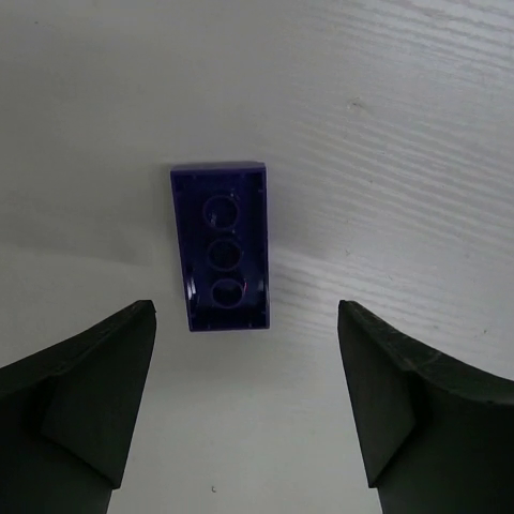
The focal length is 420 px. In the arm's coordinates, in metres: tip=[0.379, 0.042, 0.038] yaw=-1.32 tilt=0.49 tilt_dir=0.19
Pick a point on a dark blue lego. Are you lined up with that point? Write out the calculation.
Dark blue lego: pixel (222, 246)
Going straight down, the gripper lands at: (243, 296)
Error right in the picture ≈ -0.007 m
Error up in the picture ≈ 0.020 m
Picture right, in the arm's axes = (cos(yaw), sin(yaw)) = (cos(-1.32), sin(-1.32)) = (0.248, -0.969)
Picture up, in the arm's axes = (-sin(yaw), cos(yaw)) = (0.969, 0.248)
Move = error right × picture right + error up × picture up = -0.007 × (0.248, -0.969) + 0.020 × (0.969, 0.248) = (0.018, 0.012) m
Target = tip + move = (0.379, 0.042) + (0.018, 0.012) = (0.397, 0.054) m
Distance to move = √(0.018² + 0.012²) = 0.022 m
Lined up (within 0.02 m)? 0.022 ≥ 0.02, so no
